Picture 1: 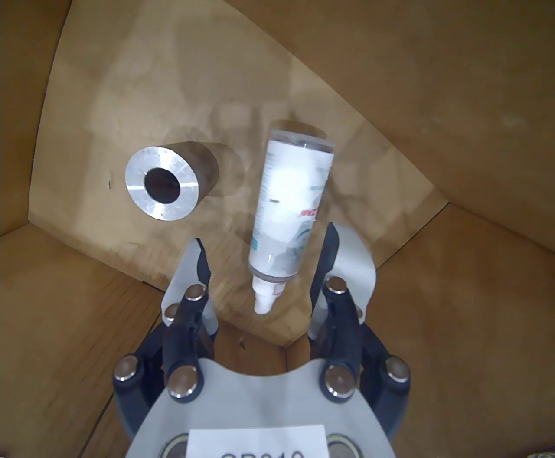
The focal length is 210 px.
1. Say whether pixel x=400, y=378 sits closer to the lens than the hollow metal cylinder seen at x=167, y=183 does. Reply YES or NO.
YES
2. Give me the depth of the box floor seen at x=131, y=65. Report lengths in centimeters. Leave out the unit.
12.4
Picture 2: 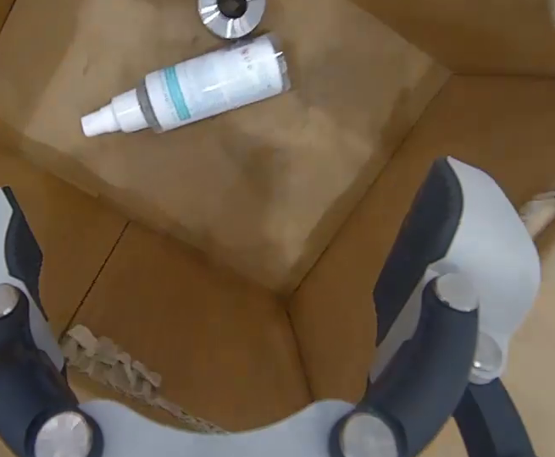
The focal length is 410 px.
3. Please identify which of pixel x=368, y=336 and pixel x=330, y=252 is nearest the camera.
pixel x=368, y=336
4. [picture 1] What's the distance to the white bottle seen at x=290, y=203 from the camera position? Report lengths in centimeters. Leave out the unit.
11.1
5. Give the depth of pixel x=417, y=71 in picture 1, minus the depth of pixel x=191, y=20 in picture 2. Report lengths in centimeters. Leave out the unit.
-19.3
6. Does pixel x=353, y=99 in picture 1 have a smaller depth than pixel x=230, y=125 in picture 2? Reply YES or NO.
YES
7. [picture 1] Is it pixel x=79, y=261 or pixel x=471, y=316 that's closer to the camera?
pixel x=471, y=316
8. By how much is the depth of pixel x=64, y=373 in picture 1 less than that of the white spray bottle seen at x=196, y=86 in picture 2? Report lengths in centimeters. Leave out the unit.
13.0
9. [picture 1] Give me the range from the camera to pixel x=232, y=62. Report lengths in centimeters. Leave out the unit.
12.4
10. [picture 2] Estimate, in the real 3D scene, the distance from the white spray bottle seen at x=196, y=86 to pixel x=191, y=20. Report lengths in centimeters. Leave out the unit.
5.4
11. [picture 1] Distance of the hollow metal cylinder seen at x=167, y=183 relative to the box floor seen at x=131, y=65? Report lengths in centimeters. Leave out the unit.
8.3
